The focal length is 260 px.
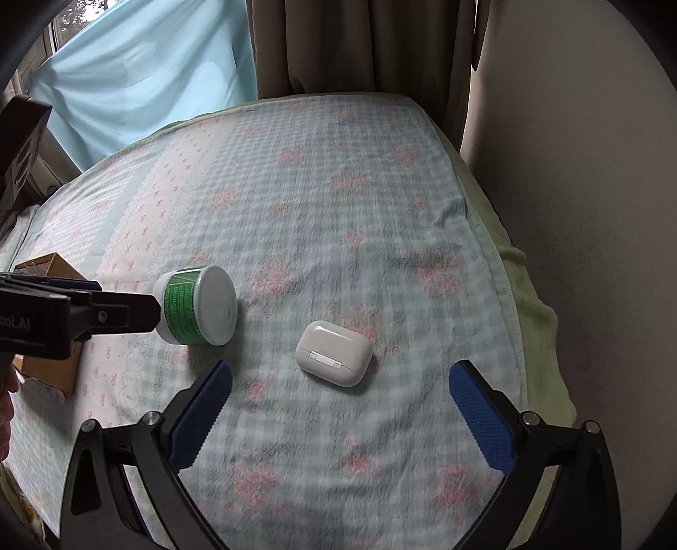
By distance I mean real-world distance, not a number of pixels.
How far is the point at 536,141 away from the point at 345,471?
22.12 inches

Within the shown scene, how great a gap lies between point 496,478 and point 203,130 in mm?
736

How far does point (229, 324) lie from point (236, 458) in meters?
0.117

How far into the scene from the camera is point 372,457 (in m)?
0.162

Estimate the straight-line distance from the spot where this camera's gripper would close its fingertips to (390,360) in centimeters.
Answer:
8.4

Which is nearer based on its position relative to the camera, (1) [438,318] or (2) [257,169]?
(1) [438,318]

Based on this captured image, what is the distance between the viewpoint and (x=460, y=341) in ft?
0.657

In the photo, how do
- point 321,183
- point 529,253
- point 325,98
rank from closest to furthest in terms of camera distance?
1. point 321,183
2. point 529,253
3. point 325,98

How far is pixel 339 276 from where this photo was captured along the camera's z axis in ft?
0.787

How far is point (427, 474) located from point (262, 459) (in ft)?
0.422

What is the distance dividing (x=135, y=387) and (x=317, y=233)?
0.263m

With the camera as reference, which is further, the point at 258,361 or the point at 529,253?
the point at 529,253

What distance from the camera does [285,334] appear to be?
0.219 m

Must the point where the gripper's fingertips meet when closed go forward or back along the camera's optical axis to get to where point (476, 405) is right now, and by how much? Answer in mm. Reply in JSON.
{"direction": "back", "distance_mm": 46}

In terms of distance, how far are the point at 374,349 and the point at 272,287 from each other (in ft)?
0.358

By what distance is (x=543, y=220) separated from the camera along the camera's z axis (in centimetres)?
34.6

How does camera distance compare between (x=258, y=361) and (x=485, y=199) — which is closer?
(x=258, y=361)

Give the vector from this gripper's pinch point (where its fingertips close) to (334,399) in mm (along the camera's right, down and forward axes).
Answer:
(-4, 50, 59)

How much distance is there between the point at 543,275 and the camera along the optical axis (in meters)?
0.363

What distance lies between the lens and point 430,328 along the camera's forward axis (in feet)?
0.686

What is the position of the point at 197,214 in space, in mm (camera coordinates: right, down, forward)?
(-191, -99, 302)

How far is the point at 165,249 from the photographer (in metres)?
0.277

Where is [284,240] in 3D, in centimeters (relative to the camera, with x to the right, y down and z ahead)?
(-5.7, -5.0, 26.8)

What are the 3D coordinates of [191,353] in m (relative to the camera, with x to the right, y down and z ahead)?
(-0.141, 0.062, 0.214)

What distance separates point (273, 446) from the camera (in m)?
0.171

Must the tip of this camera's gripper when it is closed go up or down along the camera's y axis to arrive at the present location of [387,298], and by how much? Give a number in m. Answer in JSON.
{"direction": "up", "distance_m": 0.027}

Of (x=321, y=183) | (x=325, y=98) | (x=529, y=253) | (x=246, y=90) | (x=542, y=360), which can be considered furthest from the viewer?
(x=246, y=90)
